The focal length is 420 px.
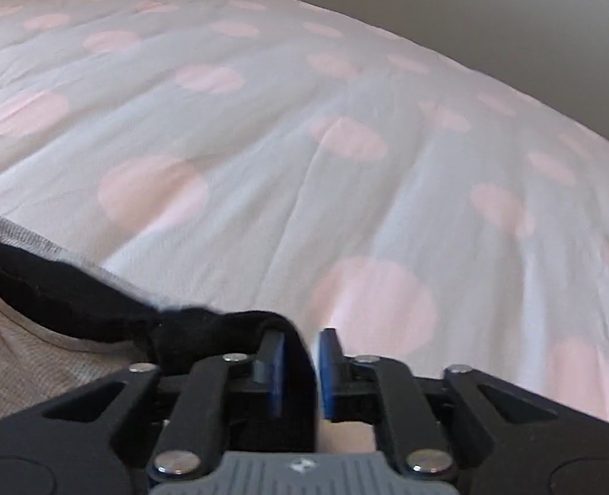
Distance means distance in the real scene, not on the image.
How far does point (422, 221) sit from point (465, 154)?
6.10 inches

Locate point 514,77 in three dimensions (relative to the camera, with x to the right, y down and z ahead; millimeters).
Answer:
(719, -574, 1260)

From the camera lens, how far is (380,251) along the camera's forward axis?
269 millimetres

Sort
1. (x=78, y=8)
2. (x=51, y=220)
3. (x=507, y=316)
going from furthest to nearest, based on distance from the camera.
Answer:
(x=78, y=8)
(x=507, y=316)
(x=51, y=220)

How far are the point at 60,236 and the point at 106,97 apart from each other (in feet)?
0.556

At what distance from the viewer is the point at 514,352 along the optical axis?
9.06 inches

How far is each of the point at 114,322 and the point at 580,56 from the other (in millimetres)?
1535

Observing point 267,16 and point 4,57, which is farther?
point 267,16

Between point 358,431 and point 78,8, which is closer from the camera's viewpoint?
point 358,431

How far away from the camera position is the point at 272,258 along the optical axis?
0.790 ft

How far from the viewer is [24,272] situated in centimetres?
15.9

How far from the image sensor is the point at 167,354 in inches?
5.99

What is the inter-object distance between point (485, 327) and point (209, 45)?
42.7cm

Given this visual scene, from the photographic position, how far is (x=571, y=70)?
3.777 ft

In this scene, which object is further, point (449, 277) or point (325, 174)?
point (325, 174)

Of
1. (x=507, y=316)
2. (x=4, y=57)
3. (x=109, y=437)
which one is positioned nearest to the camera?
(x=109, y=437)

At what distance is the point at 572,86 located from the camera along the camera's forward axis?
1178 millimetres

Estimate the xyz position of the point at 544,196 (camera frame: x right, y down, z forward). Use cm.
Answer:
(25.0, -5.2, 39.7)

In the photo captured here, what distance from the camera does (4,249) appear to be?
0.164 meters

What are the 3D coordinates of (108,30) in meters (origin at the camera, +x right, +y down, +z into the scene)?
(-0.246, -0.269, 0.448)

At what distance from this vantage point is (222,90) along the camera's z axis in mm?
379

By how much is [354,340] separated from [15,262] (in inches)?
6.62

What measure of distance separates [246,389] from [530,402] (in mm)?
58
